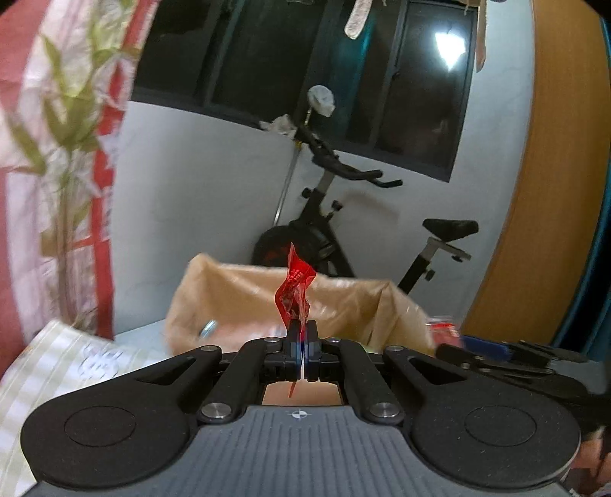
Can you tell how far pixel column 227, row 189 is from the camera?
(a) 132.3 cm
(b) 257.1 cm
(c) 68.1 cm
a
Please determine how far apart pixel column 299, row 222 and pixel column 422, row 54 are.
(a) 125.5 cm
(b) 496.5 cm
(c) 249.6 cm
a
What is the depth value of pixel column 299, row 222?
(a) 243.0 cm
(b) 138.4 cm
b
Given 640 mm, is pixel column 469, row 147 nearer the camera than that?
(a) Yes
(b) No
b
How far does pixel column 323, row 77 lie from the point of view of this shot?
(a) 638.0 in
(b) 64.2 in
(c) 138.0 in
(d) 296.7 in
b
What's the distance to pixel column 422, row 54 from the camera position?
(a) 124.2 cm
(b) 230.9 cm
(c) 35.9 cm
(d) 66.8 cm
a
